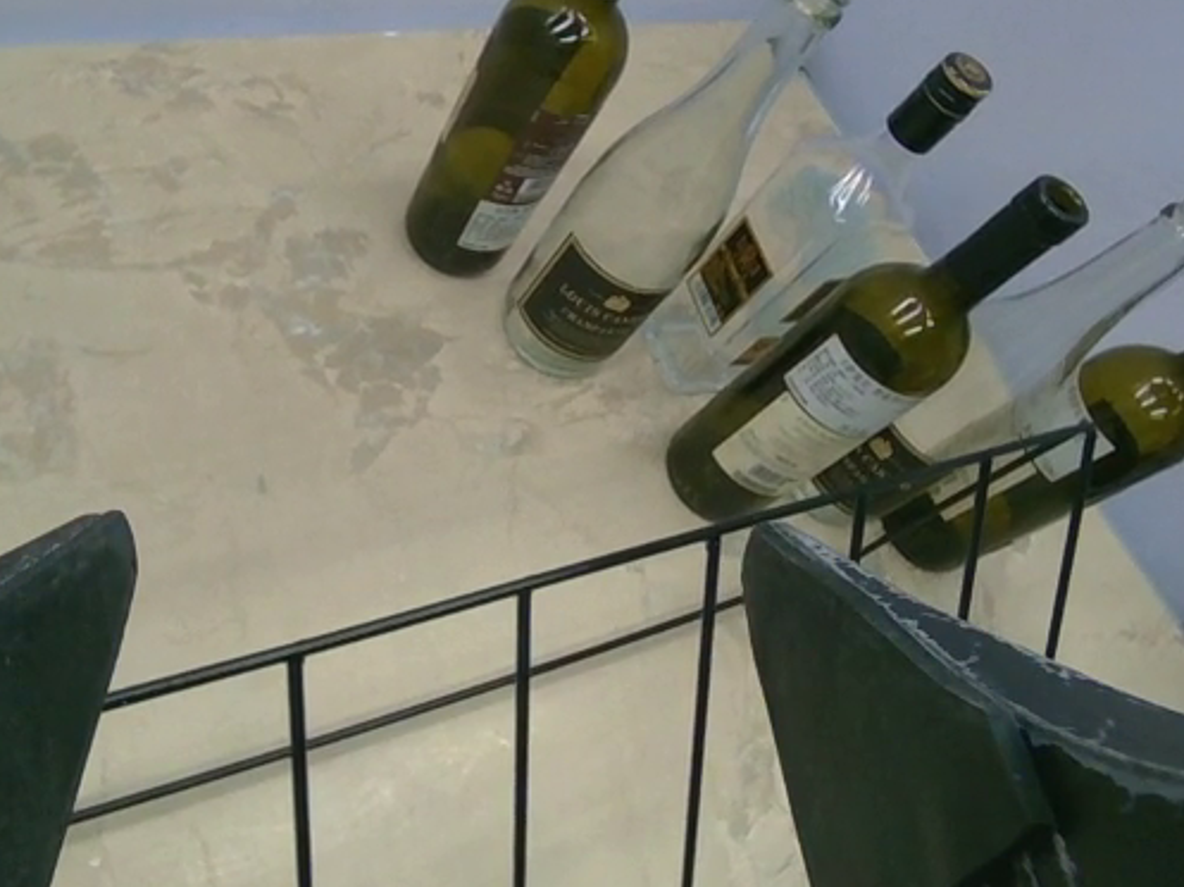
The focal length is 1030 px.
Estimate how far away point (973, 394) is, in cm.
58.3
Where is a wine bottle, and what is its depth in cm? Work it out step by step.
Pixel: (632, 230)
Edge pixels: (635, 126), (728, 204)
Size in pixels = √((728 - 635)² + (204 - 126)²) = 121 px
Actual size ≈ 6.6 cm
Distance = focal length × actual size / size in pixels = 1030 × 6.6 / 121 = 56.2 cm
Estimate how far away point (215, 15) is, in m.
0.716
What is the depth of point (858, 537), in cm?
68.1
